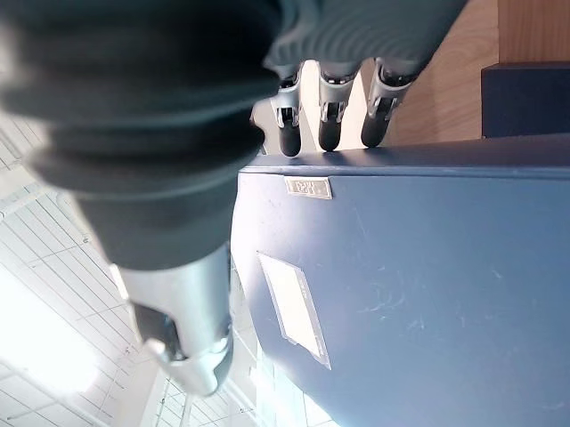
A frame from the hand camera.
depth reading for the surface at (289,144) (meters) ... 0.151
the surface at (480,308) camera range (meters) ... 0.082
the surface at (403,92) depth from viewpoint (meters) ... 0.113
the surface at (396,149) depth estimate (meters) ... 0.107
